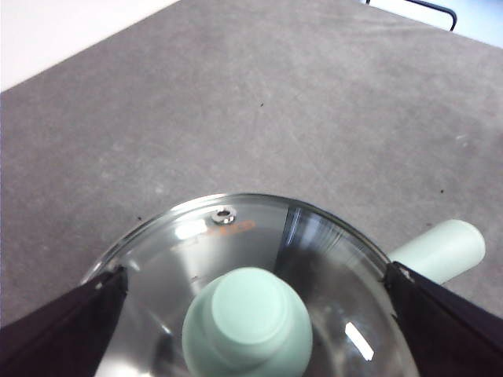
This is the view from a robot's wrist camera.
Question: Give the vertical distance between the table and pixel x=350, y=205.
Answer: approx. 0 millimetres

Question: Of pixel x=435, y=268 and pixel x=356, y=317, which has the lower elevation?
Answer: pixel x=435, y=268

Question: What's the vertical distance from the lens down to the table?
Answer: approx. 303 millimetres

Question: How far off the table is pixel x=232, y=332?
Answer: approx. 183 millimetres

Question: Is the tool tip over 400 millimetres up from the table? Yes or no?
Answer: no

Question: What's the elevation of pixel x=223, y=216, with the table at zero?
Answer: approx. 147 millimetres

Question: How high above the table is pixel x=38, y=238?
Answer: approx. 0 millimetres

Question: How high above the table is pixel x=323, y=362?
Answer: approx. 128 millimetres

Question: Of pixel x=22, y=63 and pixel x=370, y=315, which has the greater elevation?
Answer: pixel x=370, y=315

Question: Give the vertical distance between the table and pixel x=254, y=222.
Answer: approx. 144 millimetres

